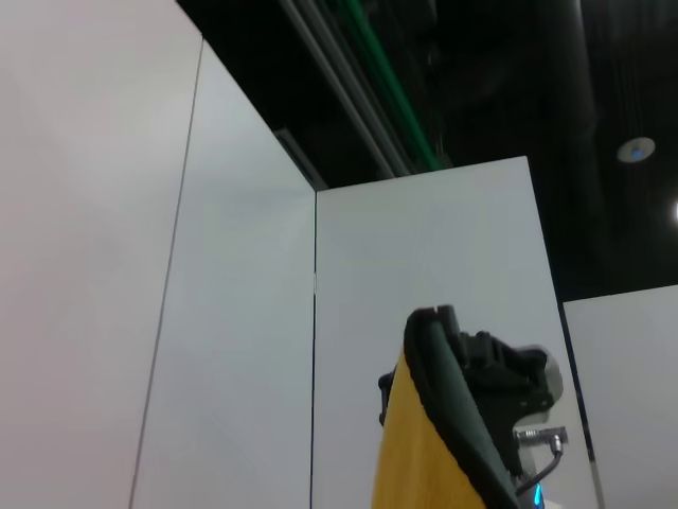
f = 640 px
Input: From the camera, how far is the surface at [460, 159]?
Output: Roughly 375.0 centimetres.
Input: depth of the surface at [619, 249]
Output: Close to 452.3 centimetres.
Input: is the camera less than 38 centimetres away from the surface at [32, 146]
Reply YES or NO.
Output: NO
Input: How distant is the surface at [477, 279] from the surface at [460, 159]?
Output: Close to 280.2 centimetres.
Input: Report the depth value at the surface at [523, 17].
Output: 284.3 centimetres from the camera.
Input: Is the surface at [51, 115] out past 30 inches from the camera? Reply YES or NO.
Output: NO
